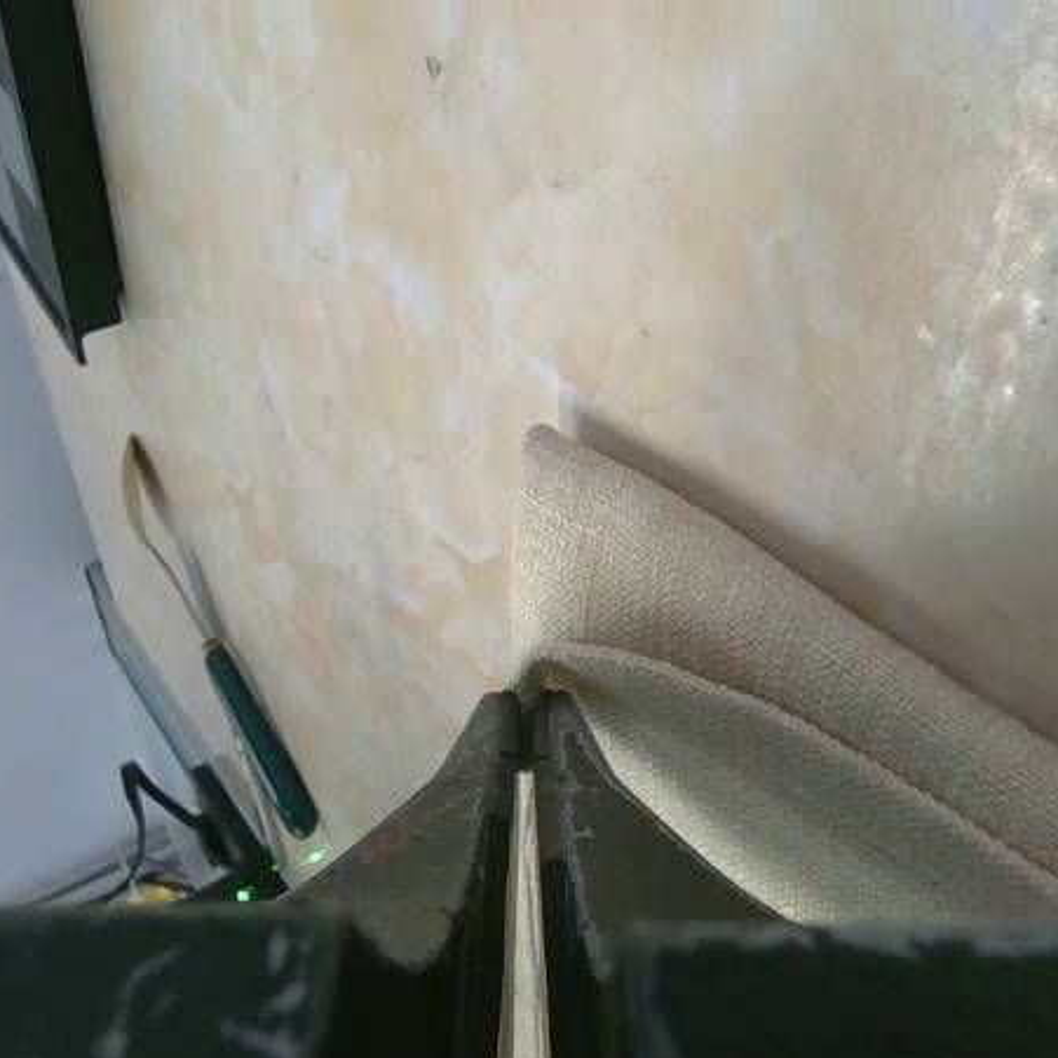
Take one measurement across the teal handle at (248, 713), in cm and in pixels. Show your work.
Physical size ≈ 8.7 cm
Opposite edges: (213, 642), (308, 833)
Size in the image = sqrt((308 - 213)^2 + (833 - 642)^2) = 213 px
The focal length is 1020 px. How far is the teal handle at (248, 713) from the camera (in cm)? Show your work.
Depth = focal length * physical size / size in the image = 1020 * 8.7 / 213 = 41.7 cm
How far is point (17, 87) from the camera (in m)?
0.288
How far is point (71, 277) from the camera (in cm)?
33.4
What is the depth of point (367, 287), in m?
0.198
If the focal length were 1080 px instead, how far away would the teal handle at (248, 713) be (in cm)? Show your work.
Depth = focal length * physical size / size in the image = 1080 * 8.7 / 213 = 44.1 cm
